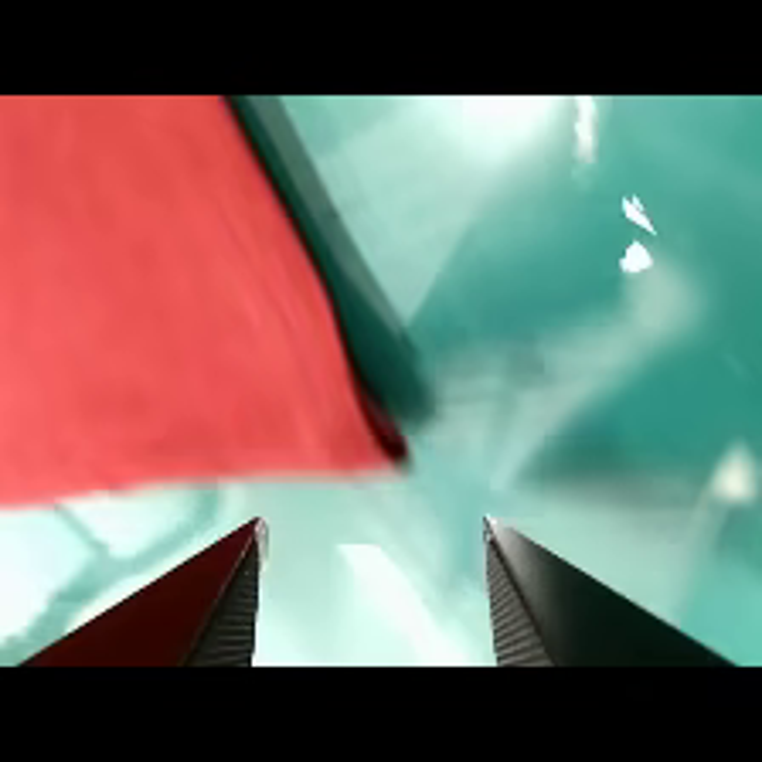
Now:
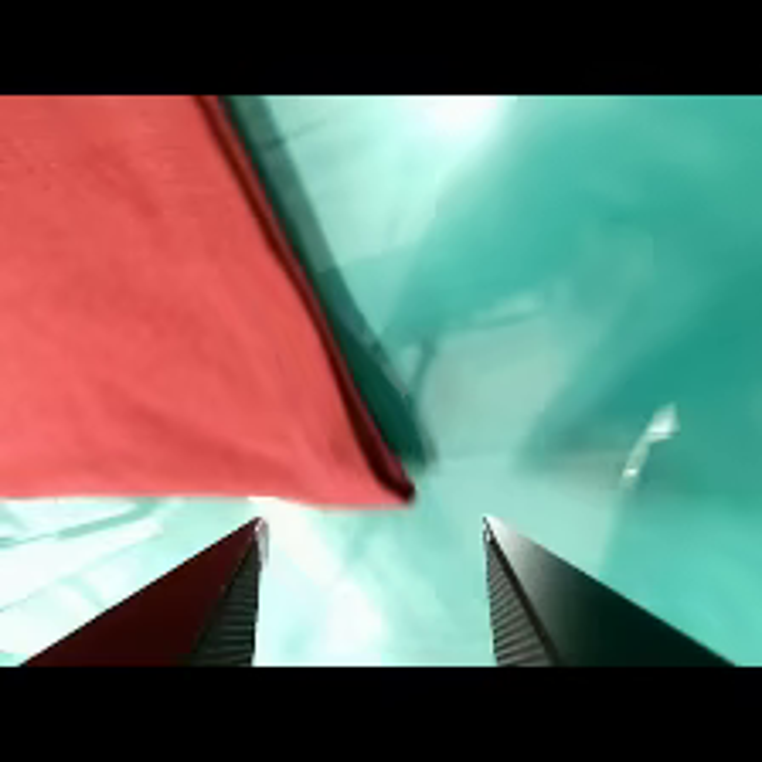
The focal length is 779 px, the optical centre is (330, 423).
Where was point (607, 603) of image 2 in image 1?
on the gripper
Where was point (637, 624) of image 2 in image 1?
on the gripper
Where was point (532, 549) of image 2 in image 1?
on the gripper
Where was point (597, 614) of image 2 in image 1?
on the gripper
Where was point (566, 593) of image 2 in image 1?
on the gripper
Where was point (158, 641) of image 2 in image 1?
on the gripper
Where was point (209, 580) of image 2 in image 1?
on the gripper
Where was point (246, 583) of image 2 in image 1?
on the gripper
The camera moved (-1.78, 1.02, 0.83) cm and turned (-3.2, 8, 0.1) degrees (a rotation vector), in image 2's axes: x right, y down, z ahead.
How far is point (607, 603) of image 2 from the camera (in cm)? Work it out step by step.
Match in image 1: it moves with the camera, so can't triangulate
Estimated depth ≈ 12.1 cm
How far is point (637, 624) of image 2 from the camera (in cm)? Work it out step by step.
Match in image 1: it moves with the camera, so can't triangulate
Estimated depth ≈ 11.4 cm
